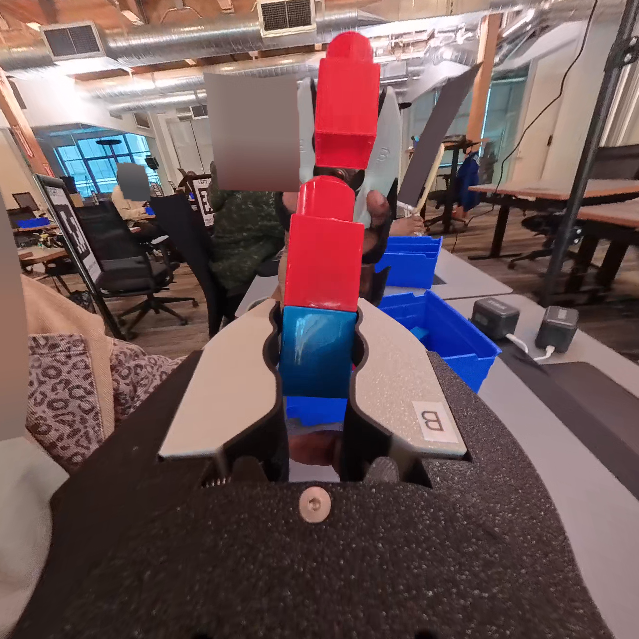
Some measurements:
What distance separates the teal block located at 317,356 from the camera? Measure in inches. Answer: 4.6in.
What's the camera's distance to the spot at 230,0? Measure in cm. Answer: 347.7cm.
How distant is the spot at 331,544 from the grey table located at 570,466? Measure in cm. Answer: 41.8cm.
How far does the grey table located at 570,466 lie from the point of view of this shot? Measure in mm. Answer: 313mm.
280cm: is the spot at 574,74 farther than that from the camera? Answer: Yes.
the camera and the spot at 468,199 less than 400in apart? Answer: Yes.
